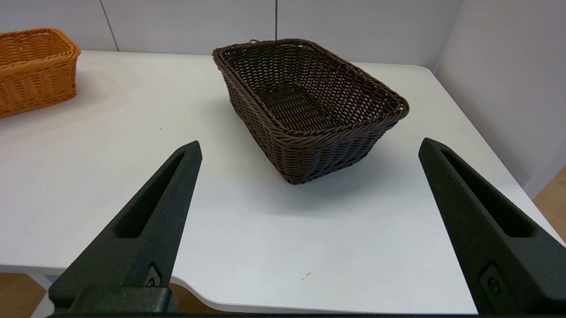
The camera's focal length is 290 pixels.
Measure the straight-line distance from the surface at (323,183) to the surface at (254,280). 18.1 centimeters.
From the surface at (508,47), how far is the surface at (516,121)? 14.5 centimeters.
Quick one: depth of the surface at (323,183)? 42.6 centimeters.
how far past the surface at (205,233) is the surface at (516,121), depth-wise 11.5 centimeters.
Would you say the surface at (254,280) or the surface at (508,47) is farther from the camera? The surface at (508,47).
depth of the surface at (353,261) 33.6 centimeters.
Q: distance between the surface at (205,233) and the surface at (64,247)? 17.4 centimeters.
